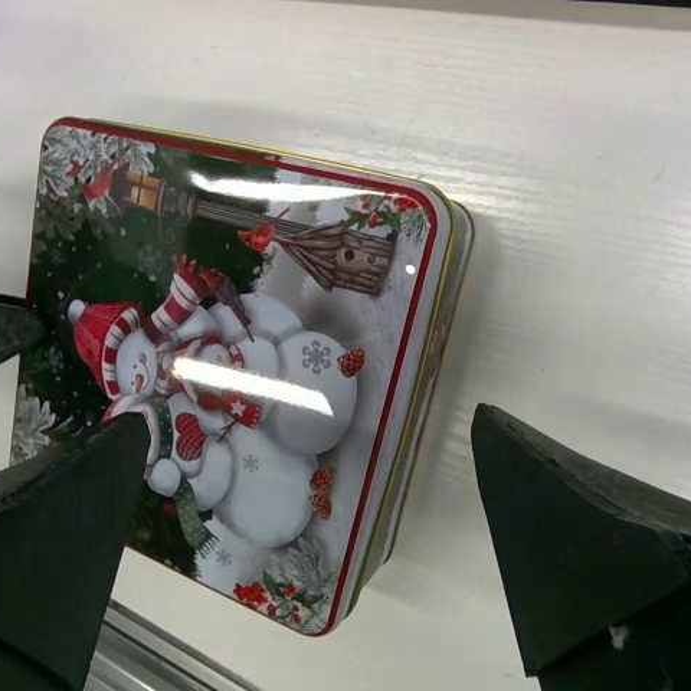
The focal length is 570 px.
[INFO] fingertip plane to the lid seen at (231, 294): 6.7 centimetres
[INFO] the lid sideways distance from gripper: left 2.9 centimetres
